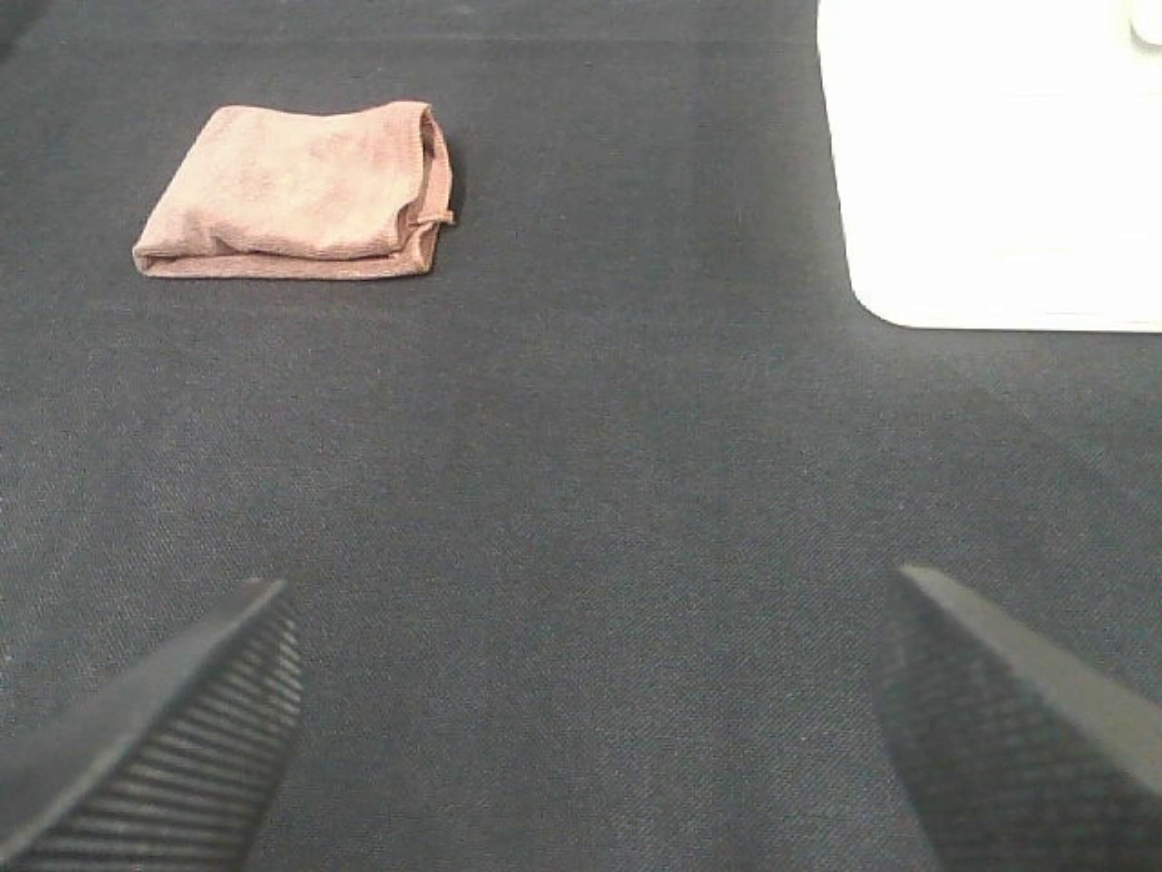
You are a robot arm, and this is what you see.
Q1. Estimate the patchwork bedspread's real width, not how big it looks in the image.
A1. The camera can't see the patchwork bedspread from here.

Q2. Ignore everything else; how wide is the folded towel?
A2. 16.5 centimetres

